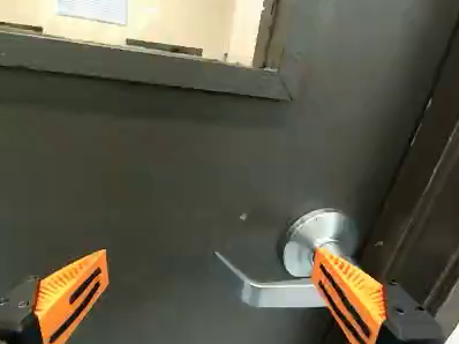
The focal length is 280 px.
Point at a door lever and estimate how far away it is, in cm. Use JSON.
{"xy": [325, 227], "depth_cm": 28.1}
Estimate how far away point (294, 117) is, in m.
0.241
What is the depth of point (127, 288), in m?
0.283
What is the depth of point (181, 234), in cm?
26.9
